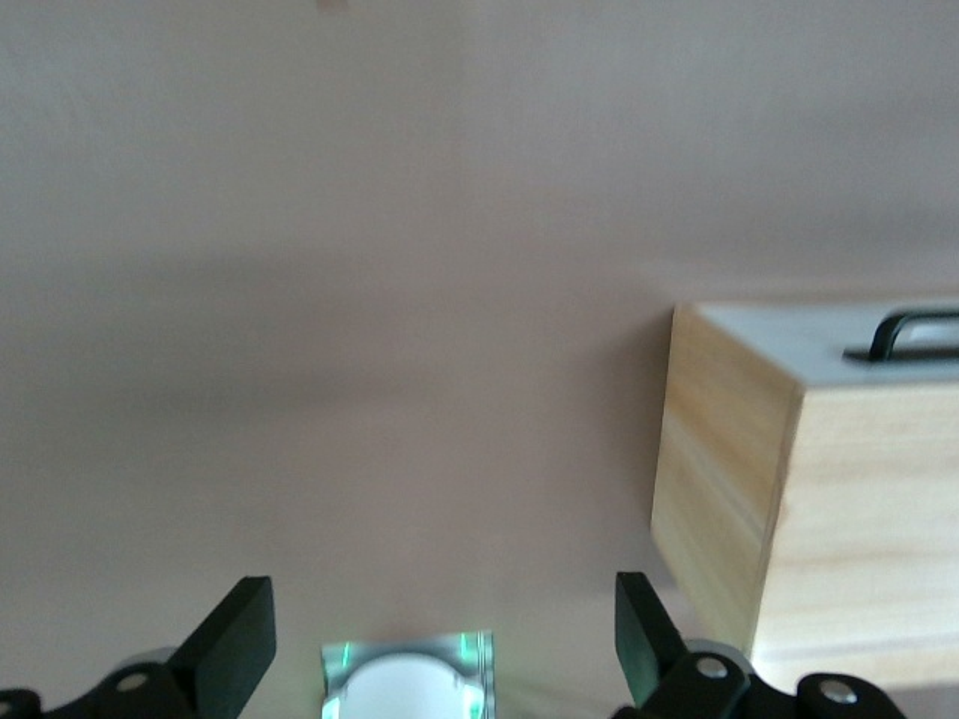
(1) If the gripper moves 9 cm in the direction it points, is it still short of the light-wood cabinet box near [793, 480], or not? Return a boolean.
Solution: true
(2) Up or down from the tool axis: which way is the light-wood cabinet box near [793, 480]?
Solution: down
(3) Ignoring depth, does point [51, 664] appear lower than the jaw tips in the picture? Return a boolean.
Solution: true
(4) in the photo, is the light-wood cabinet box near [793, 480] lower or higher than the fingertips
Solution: higher
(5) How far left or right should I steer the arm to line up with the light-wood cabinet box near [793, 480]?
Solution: right: 20.9 cm
